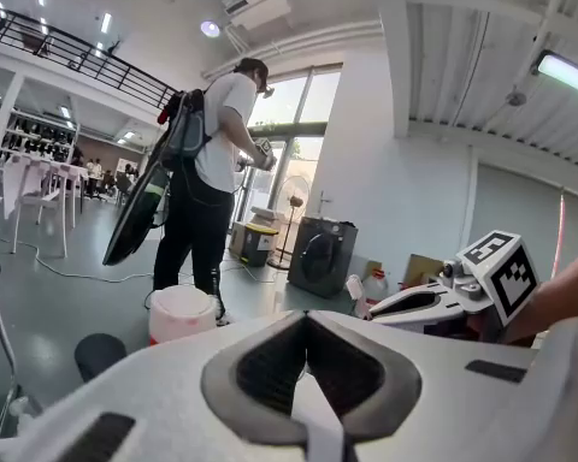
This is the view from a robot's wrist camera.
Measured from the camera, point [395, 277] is 2.22 m away.
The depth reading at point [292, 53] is 3.32 m.
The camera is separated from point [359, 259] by 2.46 m.
